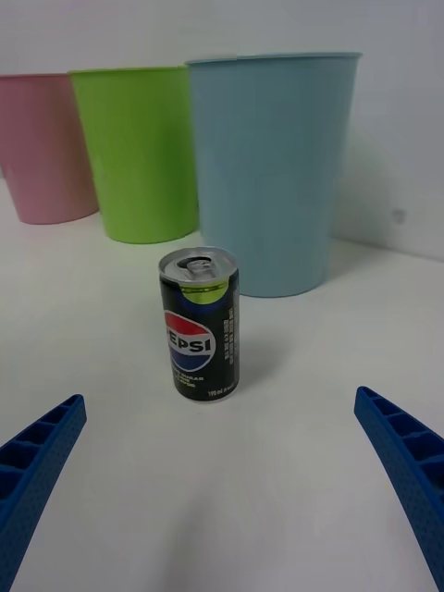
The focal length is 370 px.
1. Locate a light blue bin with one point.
(268, 171)
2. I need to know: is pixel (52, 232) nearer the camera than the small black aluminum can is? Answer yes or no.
No
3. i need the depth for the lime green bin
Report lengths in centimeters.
46.5 cm
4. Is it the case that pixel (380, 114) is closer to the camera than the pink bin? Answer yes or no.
Yes
